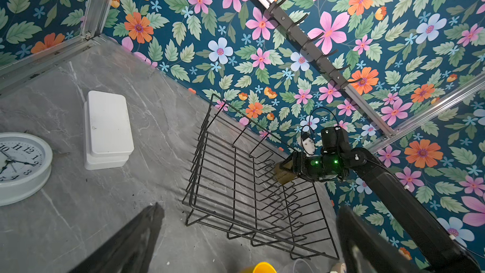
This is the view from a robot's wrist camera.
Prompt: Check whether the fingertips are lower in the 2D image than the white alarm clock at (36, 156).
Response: yes

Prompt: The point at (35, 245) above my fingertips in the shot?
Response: no

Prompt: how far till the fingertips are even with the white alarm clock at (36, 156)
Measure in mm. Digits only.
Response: 153

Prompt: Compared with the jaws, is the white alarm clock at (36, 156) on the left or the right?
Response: left

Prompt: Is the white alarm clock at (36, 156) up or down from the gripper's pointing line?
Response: down

